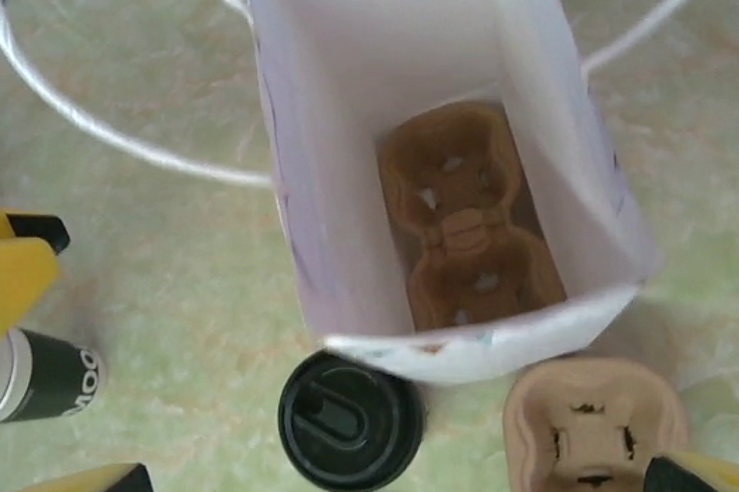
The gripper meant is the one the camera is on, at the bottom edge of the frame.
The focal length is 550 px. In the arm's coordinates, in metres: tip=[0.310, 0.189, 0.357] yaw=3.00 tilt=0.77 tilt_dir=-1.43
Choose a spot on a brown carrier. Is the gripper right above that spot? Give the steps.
Brown carrier: pixel (469, 218)
Spot straight below the gripper: (512, 449)
Error right in the picture ≈ -0.019 m
Error up in the picture ≈ 0.165 m
Picture right, in the arm's axes = (cos(yaw), sin(yaw)) = (cos(3.00), sin(3.00)) = (-0.990, 0.141)
Picture up, in the arm's axes = (-sin(yaw), cos(yaw)) = (-0.141, -0.990)
Move = error right * picture right + error up * picture up = -0.019 * (-0.990, 0.141) + 0.165 * (-0.141, -0.990) = (-0.004, -0.166) m
New position = tip + move = (0.310, 0.189) + (-0.004, -0.166) = (0.306, 0.023) m
Length of the move = sqrt((-0.004)^2 + (-0.166)^2) = 0.166 m
Lined up (within 0.02 m)? 0.166 >= 0.02, so no
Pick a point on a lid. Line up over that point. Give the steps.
Lid: pixel (352, 420)
Spot straight below the gripper: (512, 449)
Error right in the picture ≈ -0.086 m
Error up in the picture ≈ 0.018 m
Picture right, in the arm's axes = (cos(yaw), sin(yaw)) = (cos(3.00), sin(3.00)) = (-0.990, 0.141)
Picture up, in the arm's axes = (-sin(yaw), cos(yaw)) = (-0.141, -0.990)
Move = error right * picture right + error up * picture up = -0.086 * (-0.990, 0.141) + 0.018 * (-0.141, -0.990) = (0.083, -0.030) m
New position = tip + move = (0.310, 0.189) + (0.083, -0.030) = (0.393, 0.159) m
Length of the move = sqrt(0.083^2 + (-0.030)^2) = 0.088 m
Lined up before the move (within 0.02 m)? 0.088 >= 0.02, so no
